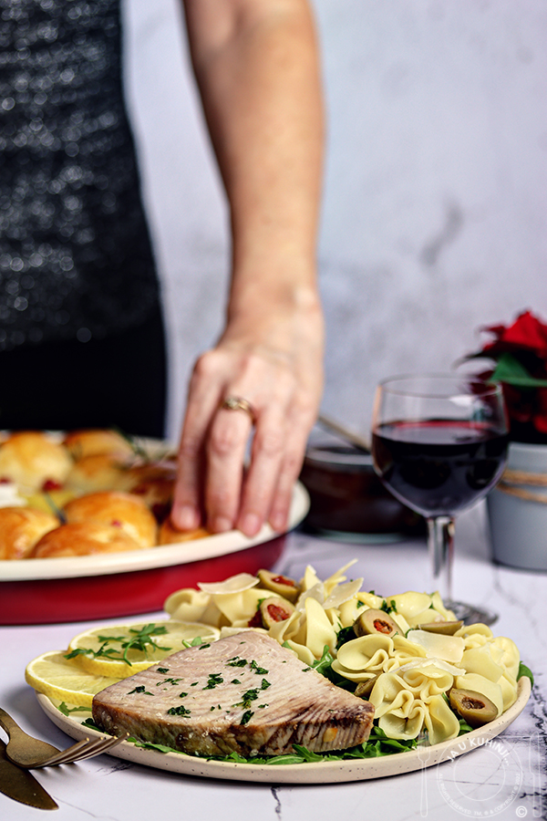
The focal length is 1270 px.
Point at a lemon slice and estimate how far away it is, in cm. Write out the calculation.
Location: (140, 648)
Opposite edges: (73, 657), (217, 629)
Apparent span = sqrt((217 - 73)^2 + (657 - 629)^2) = 147 px
Physical span: about 8.1 cm
Depth = focal length * physical span / apparent span = 1270 * 8.1 / 147 = 70.0 cm
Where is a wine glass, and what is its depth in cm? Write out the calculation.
Location: (439, 458)
Opposite edges: (432, 374), (458, 618)
Apparent span = sqrt((458 - 432)^2 + (618 - 374)^2) = 245 px
Physical span: about 15.8 cm
Depth = focal length * physical span / apparent span = 1270 * 15.8 / 245 = 81.9 cm
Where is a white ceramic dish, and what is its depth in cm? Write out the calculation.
Location: (296, 772)
Opposite edges: (59, 728), (519, 713)
Apparent span = sqrt((519 - 59)^2 + (728 - 713)^2) = 460 px
Physical span: about 21.8 cm
Depth = focal length * physical span / apparent span = 1270 * 21.8 / 460 = 60.2 cm
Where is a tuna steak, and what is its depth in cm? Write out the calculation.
Location: (235, 701)
Opposite edges: (93, 699), (372, 707)
Apparent span = sqrt((372 - 93)^2 + (707 - 699)^2) = 279 px
Physical span: about 13.4 cm
Depth = focal length * physical span / apparent span = 1270 * 13.4 / 279 = 61.0 cm
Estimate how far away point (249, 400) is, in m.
0.932
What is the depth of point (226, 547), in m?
0.845
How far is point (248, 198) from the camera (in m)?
1.062
